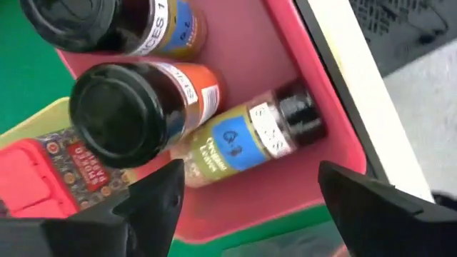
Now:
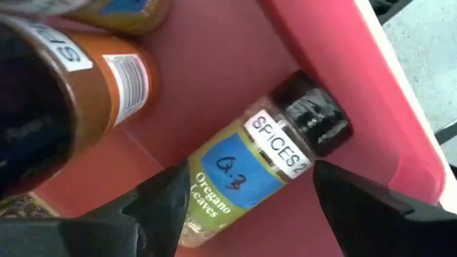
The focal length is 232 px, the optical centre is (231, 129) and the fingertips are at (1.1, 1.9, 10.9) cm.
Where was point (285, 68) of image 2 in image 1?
[288, 73]
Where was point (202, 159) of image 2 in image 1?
[213, 128]
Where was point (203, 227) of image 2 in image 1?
[204, 176]
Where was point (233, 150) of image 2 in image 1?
[237, 127]
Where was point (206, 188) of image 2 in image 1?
[212, 150]
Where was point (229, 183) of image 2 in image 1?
[229, 151]
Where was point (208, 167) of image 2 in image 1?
[216, 135]
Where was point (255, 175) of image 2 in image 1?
[248, 148]
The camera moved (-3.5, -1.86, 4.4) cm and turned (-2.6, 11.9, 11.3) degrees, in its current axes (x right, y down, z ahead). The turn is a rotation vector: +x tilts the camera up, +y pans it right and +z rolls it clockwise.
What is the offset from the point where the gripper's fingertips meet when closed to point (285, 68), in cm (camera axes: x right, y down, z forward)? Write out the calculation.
Match in image 1: (288, 73)
Lens distortion: small
Without the rotation = (288, 73) rotated by (2.6, -11.9, -11.3) degrees = (227, 58)
Parallax in x = 227 - 285 = -58 px
Pixels from centre = 227 - 231 = -4 px
Depth = (focal length × move right - pixels from centre × move ahead) / parallax = (232 × (-3.5) - (-4) × 4.4) / (-58) = (-812 - (-17.6)) / (-58) = -794.4 / (-58) = 13.7 cm
Right of the camera = (x - centre x) × depth / focal length = (285 - 231) × 13.7 / 232 = 3.2 cm
Down from the camera = (y - centre y) × depth / focal length = (68 - 129) × 13.7 / 232 = -3.6 cm
Offset = (right, down, depth) - fingertips = (3.2, -3.6, 13.7) - (1.1, 1.9, 10.9) = (2.1, -5.5, 2.8) cm
Between the fingers? no
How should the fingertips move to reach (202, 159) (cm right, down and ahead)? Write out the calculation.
Match in image 1: (213, 128)
Lens distortion: small
Without the rotation = (213, 128) rotated by (2.6, -11.9, -11.3) degrees = (162, 126)
Parallax in x = 162 - 202 = -40 px
Pixels from centre = 162 - 231 = -69 px
Depth = (focal length × move right - pixels from centre × move ahead) / parallax = (232 × (-3.5) - (-69) × 4.4) / (-40) = (-812 - (-303.6)) / (-40) = -508.4 / (-40) = 12.7 cm
Right of the camera = (x - centre x) × depth / focal length = (202 - 231) × 12.7 / 232 = -1.6 cm
Down from the camera = (y - centre y) × depth / focal length = (159 - 129) × 12.7 / 232 = 1.6 cm
Offset = (right, down, depth) - fingertips = (-1.6, 1.6, 12.7) - (1.1, 1.9, 10.9) = (-2.7, -0.3, 1.8) cm
Between the fingers? no
